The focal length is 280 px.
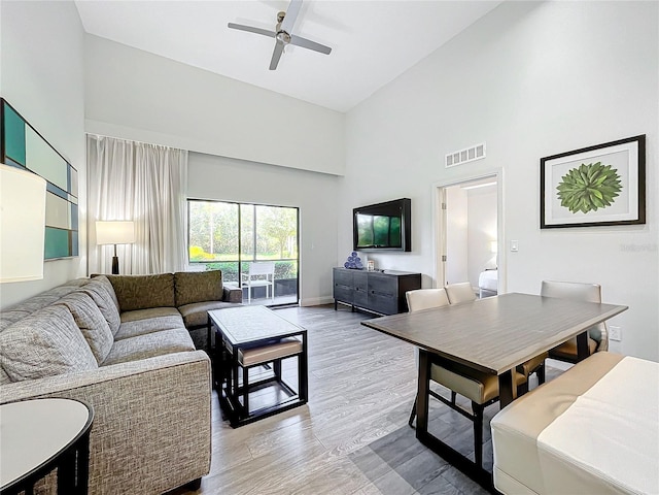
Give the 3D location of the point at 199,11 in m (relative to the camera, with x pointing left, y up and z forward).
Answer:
(1.58, 2.85, 3.42)

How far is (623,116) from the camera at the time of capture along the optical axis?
2500mm

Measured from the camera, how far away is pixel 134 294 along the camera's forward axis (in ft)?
10.9

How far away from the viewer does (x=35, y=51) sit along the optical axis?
2.00 m

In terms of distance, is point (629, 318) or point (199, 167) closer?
point (629, 318)

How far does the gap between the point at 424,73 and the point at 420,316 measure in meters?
4.15

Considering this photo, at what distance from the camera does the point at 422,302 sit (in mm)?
2086

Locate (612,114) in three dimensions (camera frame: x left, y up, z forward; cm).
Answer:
(-257, 120, 256)

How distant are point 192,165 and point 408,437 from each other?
474 centimetres

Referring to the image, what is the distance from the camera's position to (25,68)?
1812 millimetres

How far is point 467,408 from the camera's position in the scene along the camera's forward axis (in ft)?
6.97

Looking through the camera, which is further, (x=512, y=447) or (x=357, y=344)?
(x=357, y=344)

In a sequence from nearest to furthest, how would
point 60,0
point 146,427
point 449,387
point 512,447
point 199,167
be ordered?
1. point 512,447
2. point 146,427
3. point 449,387
4. point 60,0
5. point 199,167

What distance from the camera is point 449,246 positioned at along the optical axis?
21.6 feet

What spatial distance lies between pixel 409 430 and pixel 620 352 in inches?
88.2

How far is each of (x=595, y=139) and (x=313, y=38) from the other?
355 centimetres

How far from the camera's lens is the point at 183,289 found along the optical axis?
3611 mm

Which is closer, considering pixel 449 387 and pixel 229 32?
pixel 449 387

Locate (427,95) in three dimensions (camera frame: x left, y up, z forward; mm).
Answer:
(-1507, 2327, 4320)

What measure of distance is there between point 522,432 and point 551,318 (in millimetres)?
959

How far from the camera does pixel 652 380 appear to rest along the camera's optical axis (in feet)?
4.22

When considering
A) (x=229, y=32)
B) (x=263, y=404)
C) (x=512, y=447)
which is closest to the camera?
(x=512, y=447)

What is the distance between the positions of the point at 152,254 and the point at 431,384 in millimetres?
4132
